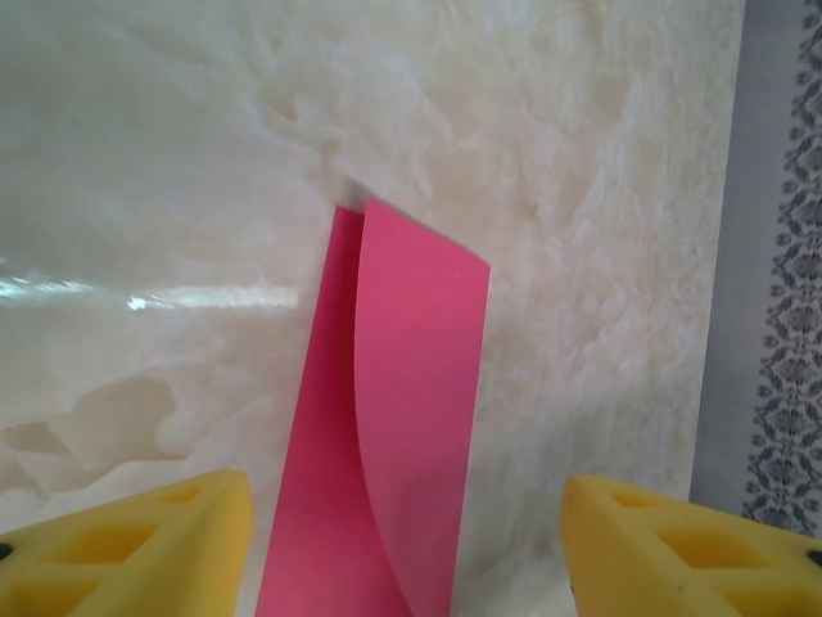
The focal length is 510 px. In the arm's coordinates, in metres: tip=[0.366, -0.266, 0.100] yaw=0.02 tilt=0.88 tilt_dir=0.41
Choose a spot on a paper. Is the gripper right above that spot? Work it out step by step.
Paper: pixel (369, 507)
Where the gripper would land: (193, 398)
Offset right in the image ≈ 0.069 m
Offset up in the image ≈ -0.062 m
Image right, in the arm's axes = (cos(yaw), sin(yaw)) = (cos(0.02), sin(0.02)) = (1.000, 0.020)
Image up, in the arm's axes = (-sin(yaw), cos(yaw)) = (-0.020, 1.000)
Move = offset right * image right + offset up * image up = 0.069 * (1.000, 0.020) + (-0.062) * (-0.020, 1.000) = (0.070, -0.061) m
Goal = tip + move = (0.366, -0.266) + (0.070, -0.061) = (0.436, -0.327) m
Distance to move = sqrt(0.070^2 + (-0.061)^2) = 0.093 m
Lined up (within 0.02 m)? 0.093 >= 0.02, so no
